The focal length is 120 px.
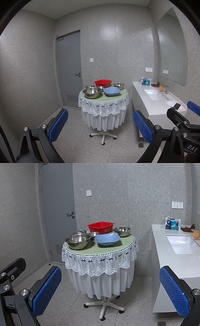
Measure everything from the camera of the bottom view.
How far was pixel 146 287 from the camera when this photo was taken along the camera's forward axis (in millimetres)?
1799

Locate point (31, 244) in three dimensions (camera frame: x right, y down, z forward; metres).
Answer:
(-1.562, 0.022, 2.463)

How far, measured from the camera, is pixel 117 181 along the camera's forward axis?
5.643ft

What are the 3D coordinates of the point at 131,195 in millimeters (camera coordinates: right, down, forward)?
(490, -758, 1727)

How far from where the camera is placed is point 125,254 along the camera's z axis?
899mm

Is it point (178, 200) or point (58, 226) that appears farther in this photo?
point (58, 226)

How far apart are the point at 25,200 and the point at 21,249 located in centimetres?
105.0

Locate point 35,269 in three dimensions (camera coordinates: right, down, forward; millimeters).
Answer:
(-1546, 610, 2591)

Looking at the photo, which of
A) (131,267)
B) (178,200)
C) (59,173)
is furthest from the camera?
(59,173)

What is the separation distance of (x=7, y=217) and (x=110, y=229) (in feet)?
6.621

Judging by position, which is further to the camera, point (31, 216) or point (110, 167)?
point (31, 216)

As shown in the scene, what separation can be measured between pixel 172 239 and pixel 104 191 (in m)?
1.294

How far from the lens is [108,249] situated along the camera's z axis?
92.5 centimetres

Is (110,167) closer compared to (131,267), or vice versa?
(131,267)

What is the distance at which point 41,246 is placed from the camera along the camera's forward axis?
9.096 feet

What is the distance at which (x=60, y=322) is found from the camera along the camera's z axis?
131.1 centimetres

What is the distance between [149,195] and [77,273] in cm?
149.5

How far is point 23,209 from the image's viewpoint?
212.9 centimetres

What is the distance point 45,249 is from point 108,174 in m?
2.300

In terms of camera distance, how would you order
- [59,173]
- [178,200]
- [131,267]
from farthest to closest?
1. [59,173]
2. [178,200]
3. [131,267]

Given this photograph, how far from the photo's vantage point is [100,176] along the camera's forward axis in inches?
70.22

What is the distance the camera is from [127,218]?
1897 millimetres

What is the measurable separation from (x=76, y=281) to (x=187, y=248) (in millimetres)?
1115
